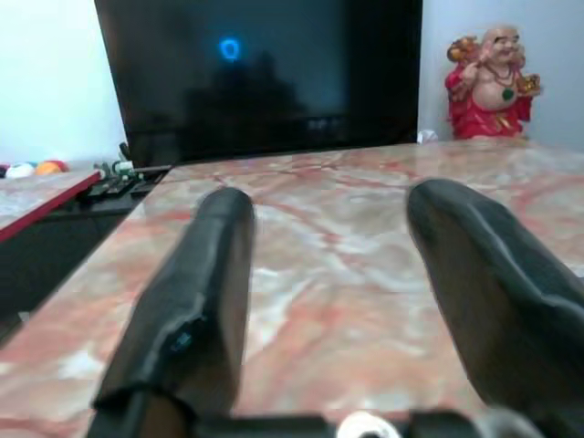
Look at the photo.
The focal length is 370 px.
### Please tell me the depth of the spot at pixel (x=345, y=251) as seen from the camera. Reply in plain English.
Estimated at 16.0 inches.

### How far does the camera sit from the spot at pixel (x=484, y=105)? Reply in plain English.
The camera is 49.3 inches from the spot at pixel (x=484, y=105).

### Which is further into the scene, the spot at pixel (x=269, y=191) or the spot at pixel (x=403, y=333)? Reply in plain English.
That would be the spot at pixel (x=269, y=191).

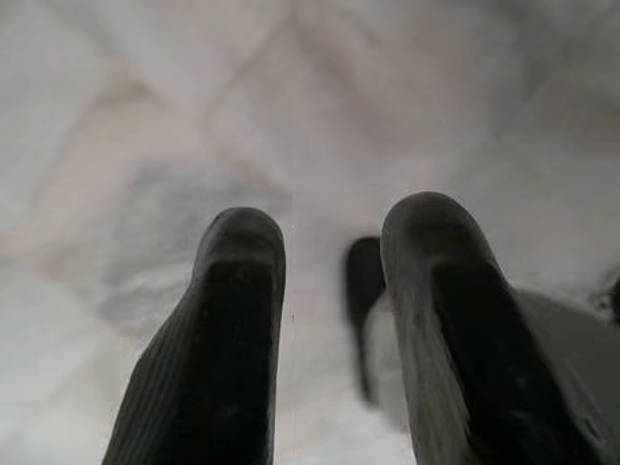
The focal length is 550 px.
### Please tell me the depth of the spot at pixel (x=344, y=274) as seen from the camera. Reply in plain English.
Estimated at 24.8 inches.

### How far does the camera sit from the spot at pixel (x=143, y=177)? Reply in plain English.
The camera is 24.5 inches from the spot at pixel (x=143, y=177).

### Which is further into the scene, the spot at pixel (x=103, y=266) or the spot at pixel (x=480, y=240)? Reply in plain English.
That would be the spot at pixel (x=103, y=266).

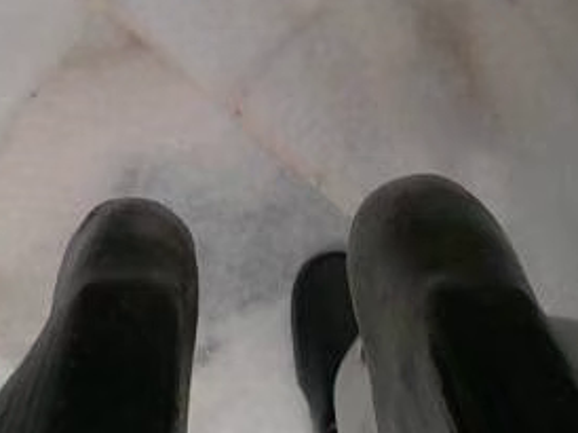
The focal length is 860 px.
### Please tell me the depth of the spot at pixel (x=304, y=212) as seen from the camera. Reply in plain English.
Estimated at 24.7 inches.

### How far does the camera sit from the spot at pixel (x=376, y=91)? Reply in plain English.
The camera is 24.7 inches from the spot at pixel (x=376, y=91).

